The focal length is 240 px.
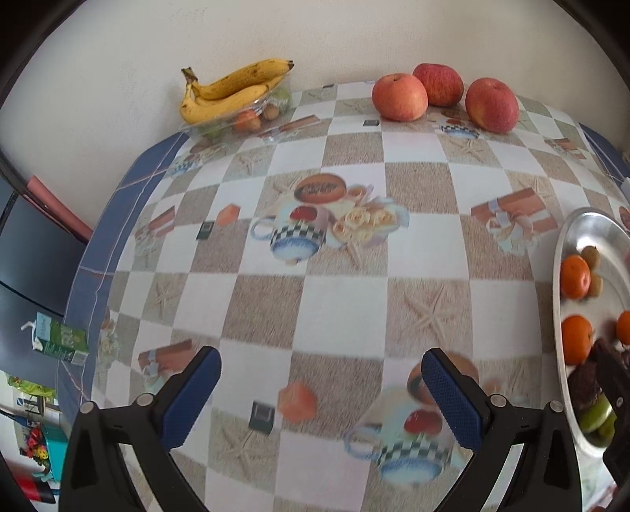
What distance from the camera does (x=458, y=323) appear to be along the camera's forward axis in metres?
0.149

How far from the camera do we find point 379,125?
25.0cm

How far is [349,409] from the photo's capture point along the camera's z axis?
0.474ft

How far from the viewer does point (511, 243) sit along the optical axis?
0.516 feet

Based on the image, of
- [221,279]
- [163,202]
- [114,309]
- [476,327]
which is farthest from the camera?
[163,202]

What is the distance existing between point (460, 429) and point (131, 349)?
30.9 cm

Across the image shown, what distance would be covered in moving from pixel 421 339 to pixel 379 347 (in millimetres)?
30

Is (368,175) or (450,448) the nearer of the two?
(450,448)

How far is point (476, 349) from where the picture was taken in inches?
5.44

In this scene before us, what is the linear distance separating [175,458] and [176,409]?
0.582ft

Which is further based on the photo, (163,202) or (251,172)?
(163,202)

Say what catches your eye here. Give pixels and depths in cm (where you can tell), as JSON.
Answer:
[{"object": "plate", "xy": [583, 225]}, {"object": "checkered printed cloth", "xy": [339, 299], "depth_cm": 17.9}, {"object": "green carton", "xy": [59, 339]}]

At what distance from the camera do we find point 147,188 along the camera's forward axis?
0.354m

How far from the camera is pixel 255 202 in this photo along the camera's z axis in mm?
241

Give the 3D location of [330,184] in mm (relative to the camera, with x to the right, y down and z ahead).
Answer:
(11, -91, 225)

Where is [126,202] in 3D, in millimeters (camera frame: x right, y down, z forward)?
(-403, -157, 369)

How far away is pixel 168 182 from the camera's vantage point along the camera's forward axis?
0.326 meters

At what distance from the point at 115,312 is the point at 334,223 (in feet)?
1.024
